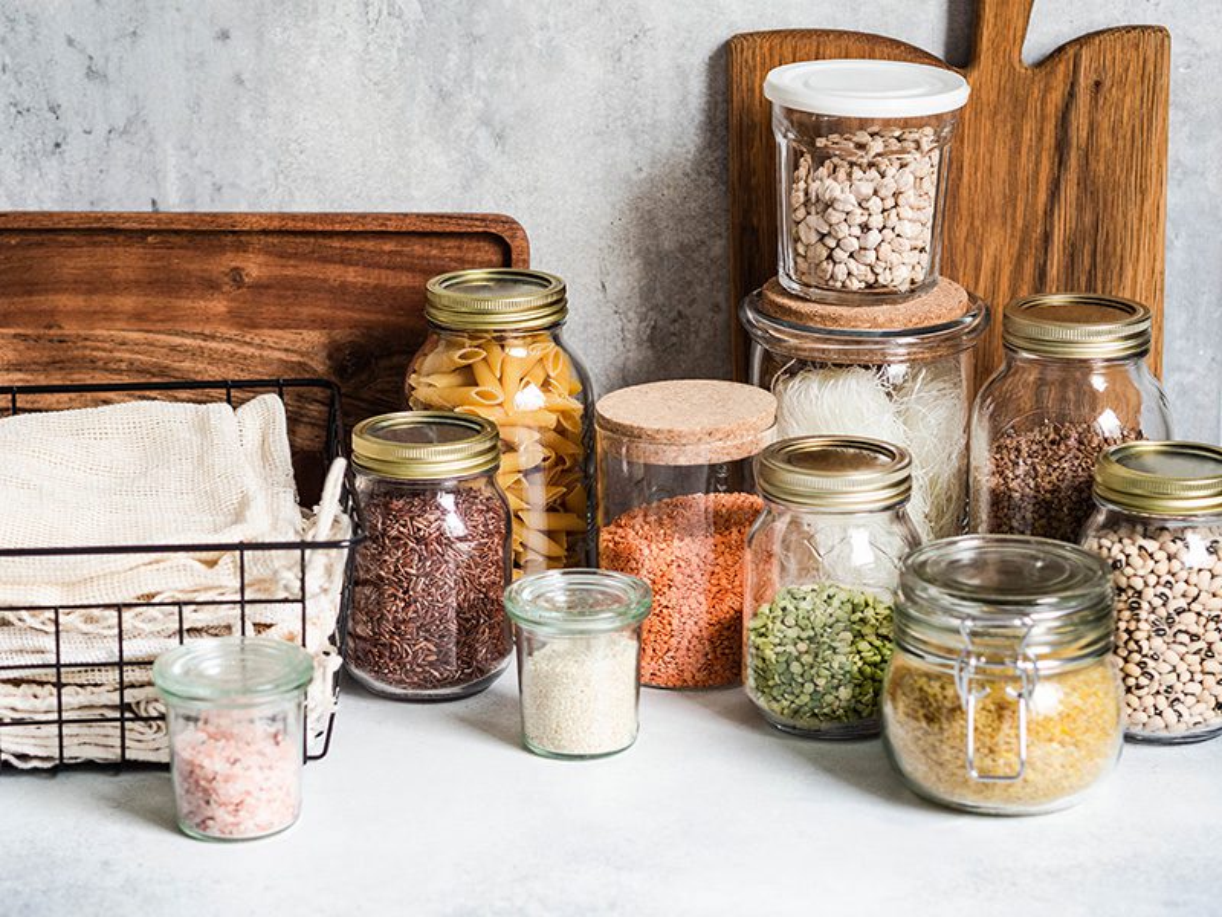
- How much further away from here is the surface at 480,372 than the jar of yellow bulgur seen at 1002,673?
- Approx. 19 centimetres
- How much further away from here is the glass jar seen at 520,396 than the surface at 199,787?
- Approx. 19 centimetres
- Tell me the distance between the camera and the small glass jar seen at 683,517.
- Approx. 128 centimetres
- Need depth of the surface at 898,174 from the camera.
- Approx. 129 centimetres
